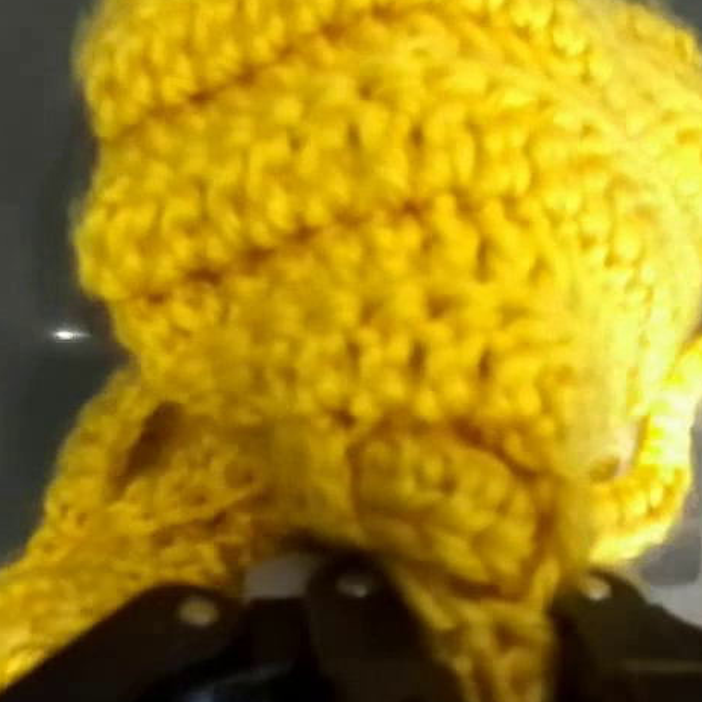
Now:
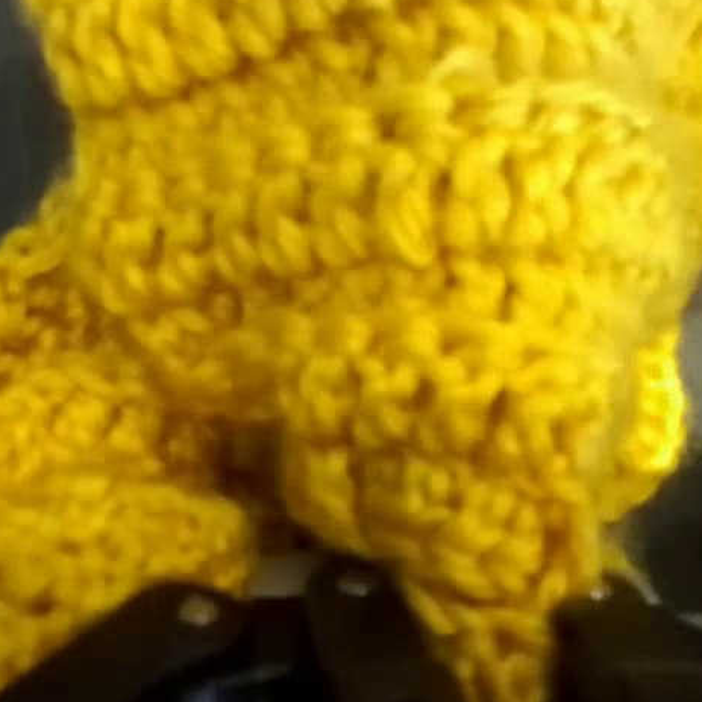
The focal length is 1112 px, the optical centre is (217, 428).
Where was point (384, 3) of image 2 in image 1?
moved
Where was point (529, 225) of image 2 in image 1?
moved
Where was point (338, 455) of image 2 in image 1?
moved
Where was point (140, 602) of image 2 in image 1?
on the gripper
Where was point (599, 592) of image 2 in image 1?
on the gripper
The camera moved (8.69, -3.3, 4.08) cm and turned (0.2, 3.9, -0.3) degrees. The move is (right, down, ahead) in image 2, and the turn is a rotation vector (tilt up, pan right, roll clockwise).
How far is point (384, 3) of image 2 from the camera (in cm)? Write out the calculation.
Match in image 1: it moved, so can't triangulate
Depth by eye ~ 11.8 cm
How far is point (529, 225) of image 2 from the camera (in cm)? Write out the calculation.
Match in image 1: it moved, so can't triangulate
Depth by eye ~ 11.6 cm
